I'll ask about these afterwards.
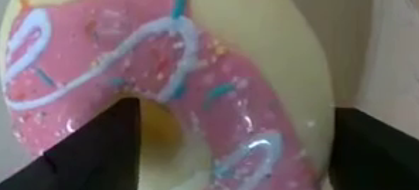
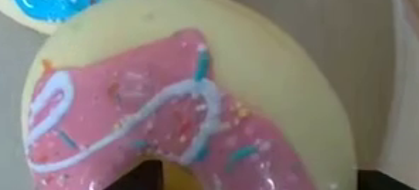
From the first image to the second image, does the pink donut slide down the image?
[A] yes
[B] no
A
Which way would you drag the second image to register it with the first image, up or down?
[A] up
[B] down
A
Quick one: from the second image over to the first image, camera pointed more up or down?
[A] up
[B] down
B
